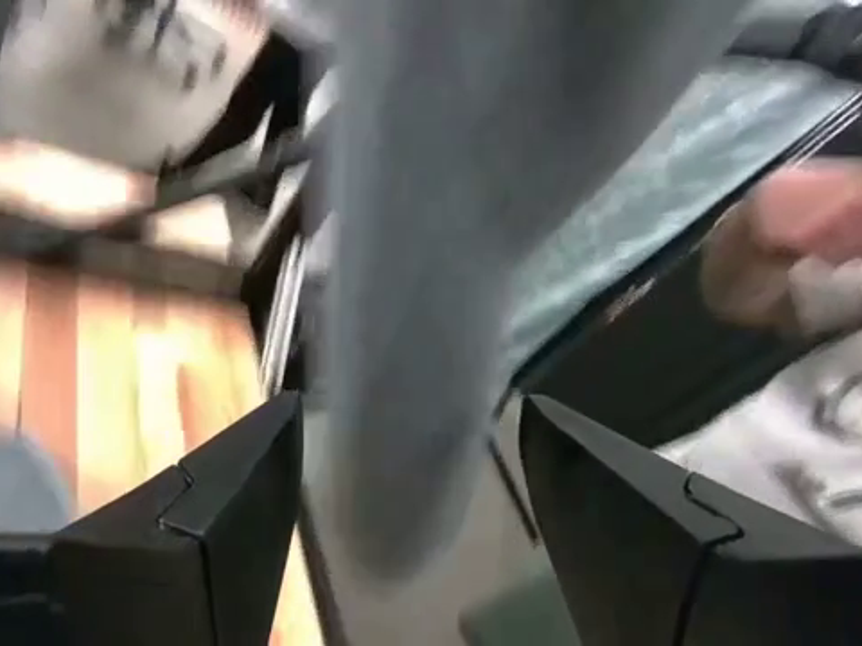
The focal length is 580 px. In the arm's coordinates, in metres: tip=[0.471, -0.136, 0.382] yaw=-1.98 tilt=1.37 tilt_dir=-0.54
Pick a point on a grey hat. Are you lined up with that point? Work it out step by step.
Grey hat: pixel (428, 270)
Where the gripper would land, going straight down: (413, 429)
Error right in the picture: about -0.016 m (measured parallel to the ground, though from here the point appears right of the landing spot)
Error up in the picture: about 0.004 m
Picture right, in the arm's axes = (cos(yaw), sin(yaw)) = (cos(-1.98), sin(-1.98)) = (-0.398, -0.917)
Picture up, in the arm's axes = (-sin(yaw), cos(yaw)) = (0.917, -0.398)
Move = error right * picture right + error up * picture up = -0.016 * (-0.398, -0.917) + 0.004 * (0.917, -0.398) = (0.010, 0.013) m
New position = tip + move = (0.471, -0.136) + (0.010, 0.013) = (0.481, -0.123) m
Length of the move = sqrt(0.010^2 + 0.013^2) = 0.016 m
Lined up (within 0.02 m)? 0.016 < 0.02, so yes
